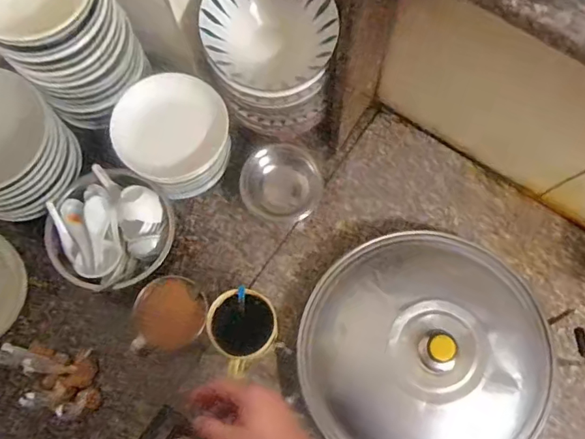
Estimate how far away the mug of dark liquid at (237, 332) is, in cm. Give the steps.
Endpoints: (242, 286), (242, 378)
Actual size ≈ 14.0 cm
Size in the image = 378 − 286 = 92 px
Focal length ≈ 490 px
Distance from the camera = focal length × actual size ÷ size in the image = 490 × 14.0 ÷ 92 = 74.6 cm
